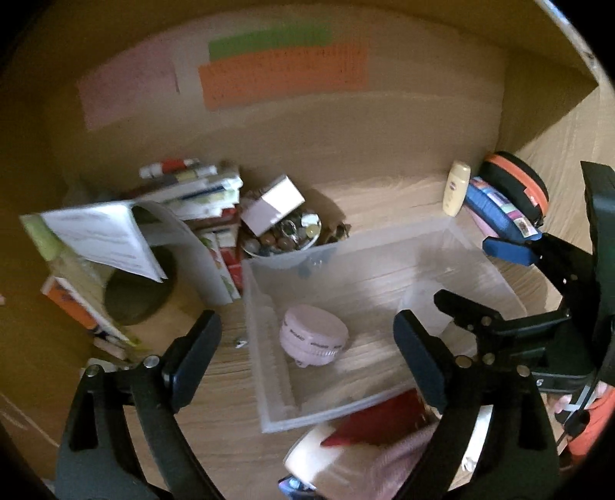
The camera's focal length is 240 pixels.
Input: I'm trying to figure out if pixel (427, 199) or pixel (201, 147) is closer to the camera. Which?
Output: I'd say pixel (201, 147).
Input: What depth would a depth sensor at the camera report for pixel (323, 436)? I need it in m.
Output: It's about 0.131 m away.
Input: Would you say pixel (327, 379) lies more than 0.39 m from where the camera is?
Output: Nope
Input: Tell me the distance from the viewpoint to pixel (182, 77). I need it in m.
Output: Roughly 0.192 m.
Input: how far pixel (182, 77) from pixel (339, 379)
I need it in m.
Output: 0.377 m or so.
Input: If I'm looking through this camera, how far away is pixel (339, 379)? I need it in m.
Output: I'd estimate 0.210 m.
